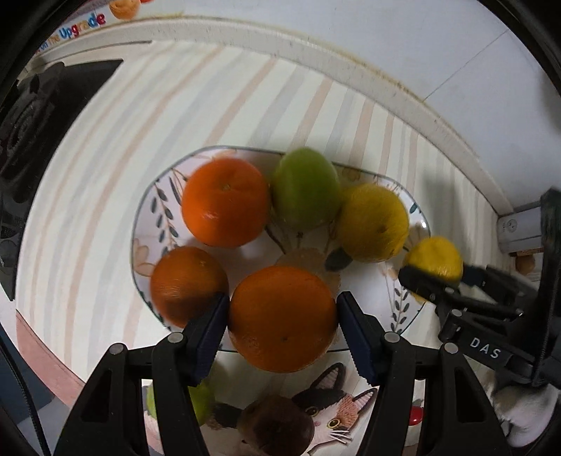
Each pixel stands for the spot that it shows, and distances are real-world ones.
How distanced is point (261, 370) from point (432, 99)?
385mm

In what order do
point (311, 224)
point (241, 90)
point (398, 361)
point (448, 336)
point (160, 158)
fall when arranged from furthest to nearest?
point (241, 90)
point (160, 158)
point (311, 224)
point (448, 336)
point (398, 361)

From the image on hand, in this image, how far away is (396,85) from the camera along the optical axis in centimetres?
20.1

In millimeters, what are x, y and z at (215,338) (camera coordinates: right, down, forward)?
(-30, 45, 87)

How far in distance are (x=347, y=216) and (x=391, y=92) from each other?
0.704 ft

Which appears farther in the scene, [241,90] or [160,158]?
[241,90]

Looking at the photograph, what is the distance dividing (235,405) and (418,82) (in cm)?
42.9

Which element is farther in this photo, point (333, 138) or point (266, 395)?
point (333, 138)

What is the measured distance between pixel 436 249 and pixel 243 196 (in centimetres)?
14.7

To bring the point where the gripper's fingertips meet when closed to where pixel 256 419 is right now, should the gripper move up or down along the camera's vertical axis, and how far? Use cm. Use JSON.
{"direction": "down", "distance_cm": 10.4}

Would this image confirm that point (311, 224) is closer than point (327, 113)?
Yes

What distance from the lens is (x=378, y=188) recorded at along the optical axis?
149 millimetres

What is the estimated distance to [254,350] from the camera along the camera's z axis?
96mm

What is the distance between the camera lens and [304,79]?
0.223 metres

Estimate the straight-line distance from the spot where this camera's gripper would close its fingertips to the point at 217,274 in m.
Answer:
0.042

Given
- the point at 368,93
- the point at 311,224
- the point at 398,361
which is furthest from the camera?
the point at 368,93

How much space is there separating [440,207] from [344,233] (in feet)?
0.652

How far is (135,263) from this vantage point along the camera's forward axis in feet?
0.444

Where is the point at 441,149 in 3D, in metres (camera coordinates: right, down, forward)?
(0.257, -0.143, 0.256)

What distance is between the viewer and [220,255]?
0.170 m

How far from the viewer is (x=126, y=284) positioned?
0.156 meters

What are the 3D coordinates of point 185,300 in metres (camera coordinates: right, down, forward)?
(-0.055, 0.036, 0.112)

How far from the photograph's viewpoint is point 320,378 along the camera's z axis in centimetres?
17.8

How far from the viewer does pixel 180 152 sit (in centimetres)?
18.1

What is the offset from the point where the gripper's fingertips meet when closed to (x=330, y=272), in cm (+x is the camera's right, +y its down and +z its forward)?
(4.4, -0.5, 5.6)

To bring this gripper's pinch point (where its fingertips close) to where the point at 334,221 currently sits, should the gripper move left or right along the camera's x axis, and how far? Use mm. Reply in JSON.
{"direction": "right", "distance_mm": 41}

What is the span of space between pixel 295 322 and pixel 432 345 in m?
0.250
